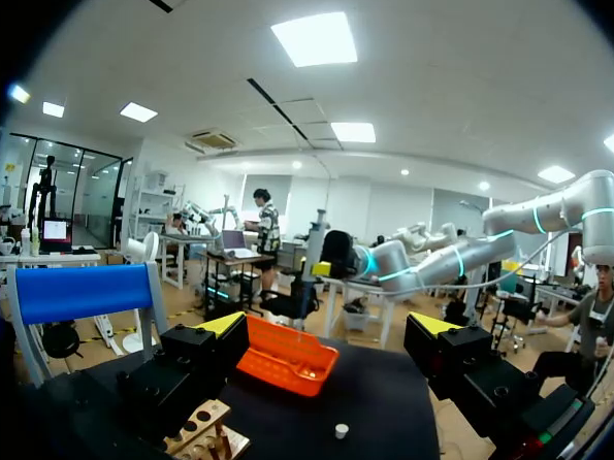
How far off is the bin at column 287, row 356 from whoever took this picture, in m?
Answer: 0.53m
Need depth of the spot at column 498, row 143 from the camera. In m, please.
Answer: 1.98m
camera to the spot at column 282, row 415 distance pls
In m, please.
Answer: 0.31m
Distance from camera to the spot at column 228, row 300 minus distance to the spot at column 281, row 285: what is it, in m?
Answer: -1.43m
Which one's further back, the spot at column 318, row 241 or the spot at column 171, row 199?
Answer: The spot at column 171, row 199
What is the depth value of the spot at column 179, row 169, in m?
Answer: 4.41m
